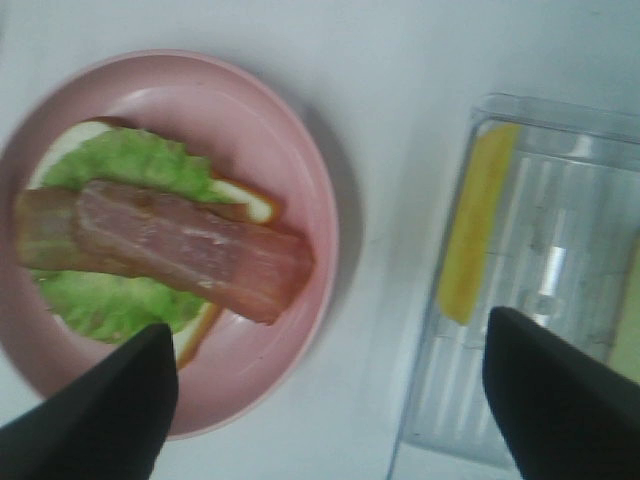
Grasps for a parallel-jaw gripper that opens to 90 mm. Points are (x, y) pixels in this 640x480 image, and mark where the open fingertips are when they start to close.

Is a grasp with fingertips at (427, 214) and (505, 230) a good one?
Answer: Yes

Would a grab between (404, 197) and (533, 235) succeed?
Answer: Yes

